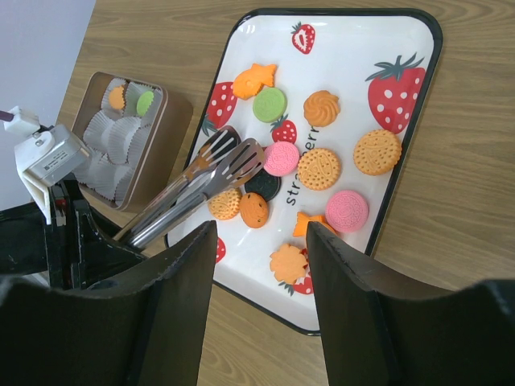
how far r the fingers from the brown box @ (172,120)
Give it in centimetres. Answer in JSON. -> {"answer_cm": 33}
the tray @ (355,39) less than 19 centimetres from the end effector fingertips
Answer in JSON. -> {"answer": false}
